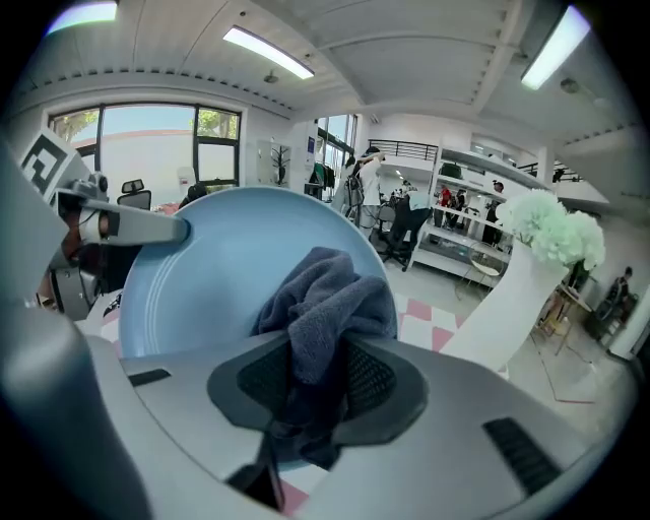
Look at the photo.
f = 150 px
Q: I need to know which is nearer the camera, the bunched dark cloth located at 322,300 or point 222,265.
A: bunched dark cloth located at 322,300
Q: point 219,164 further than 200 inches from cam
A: no
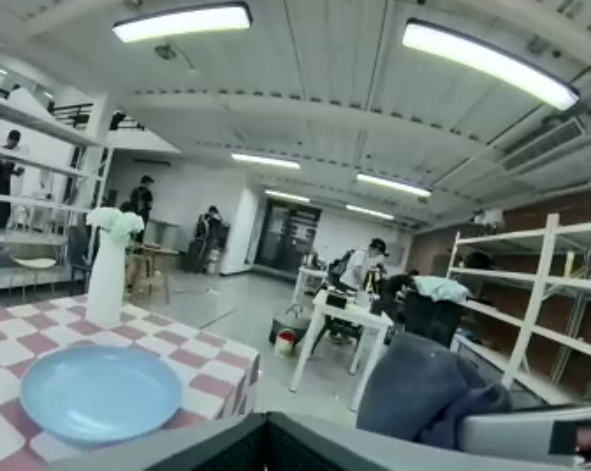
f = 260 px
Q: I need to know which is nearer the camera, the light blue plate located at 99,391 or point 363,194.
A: light blue plate located at 99,391
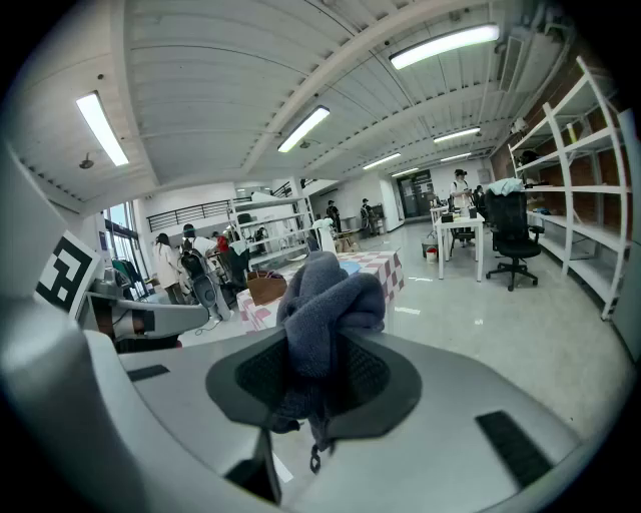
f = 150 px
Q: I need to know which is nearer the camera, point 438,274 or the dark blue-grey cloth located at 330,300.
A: dark blue-grey cloth located at 330,300
